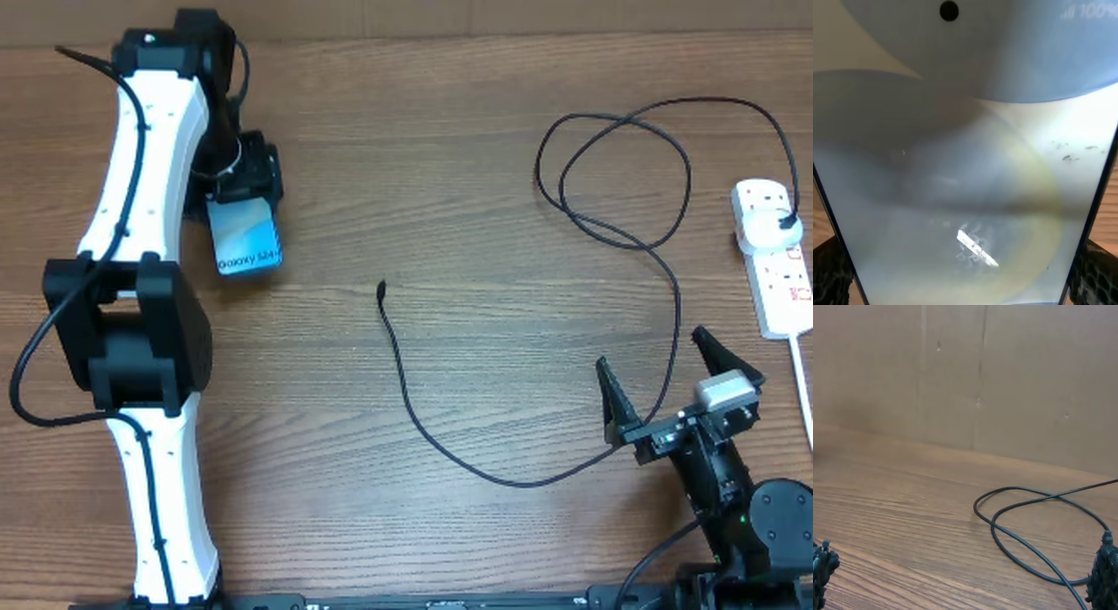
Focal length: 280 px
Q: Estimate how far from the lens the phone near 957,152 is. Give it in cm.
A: 6.6 centimetres
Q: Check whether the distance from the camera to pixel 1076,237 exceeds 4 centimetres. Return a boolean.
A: True
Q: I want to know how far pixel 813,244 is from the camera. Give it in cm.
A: 21.0 centimetres
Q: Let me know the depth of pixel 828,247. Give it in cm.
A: 8.1 centimetres
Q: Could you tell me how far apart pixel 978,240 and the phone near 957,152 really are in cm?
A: 3.0 centimetres
